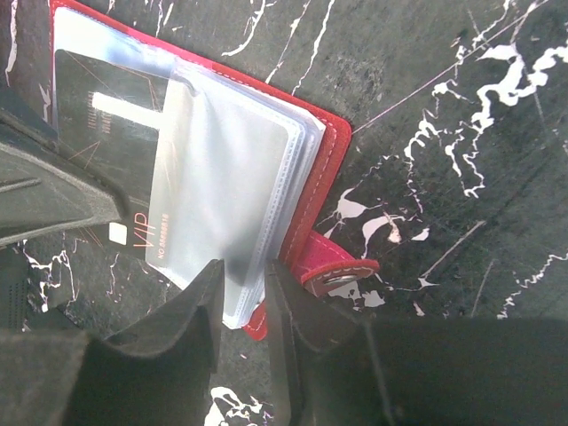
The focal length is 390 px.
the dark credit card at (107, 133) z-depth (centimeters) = 15
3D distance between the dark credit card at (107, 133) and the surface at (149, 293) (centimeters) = 10
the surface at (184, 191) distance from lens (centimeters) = 15
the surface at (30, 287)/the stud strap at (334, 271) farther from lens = surface at (30, 287)
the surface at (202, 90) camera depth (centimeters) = 13
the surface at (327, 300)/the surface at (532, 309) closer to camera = surface at (532, 309)
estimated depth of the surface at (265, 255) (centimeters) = 14
